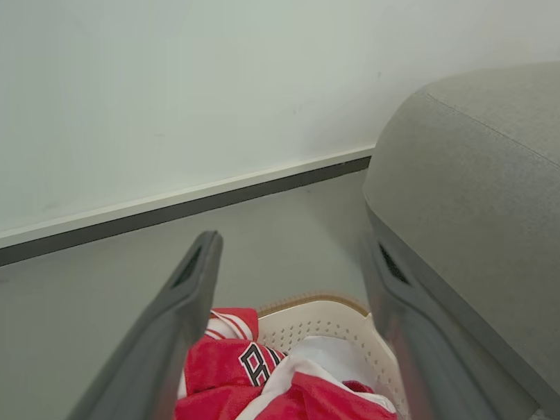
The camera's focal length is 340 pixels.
Of the clothing at column 254, row 392 and the point at column 202, row 139, the one sitting further away is the point at column 202, row 139.
Measured point to point, the basket at column 324, row 316 and the clothing at column 254, row 392 are 0.13 m apart.
Comparing how far the point at column 277, row 162 and the point at column 347, row 375 are from the camera, the nearer is the point at column 347, row 375.
The real-world distance between the point at column 4, row 71 and the point at column 277, row 162 is approximately 0.49 m.
Seen from the camera, the basket at column 324, row 316 lies at a depth of 0.44 m.
The camera sees the point at column 231, row 46 at a depth of 0.56 m.
The depth at the point at column 307, row 159 is 0.80 m.
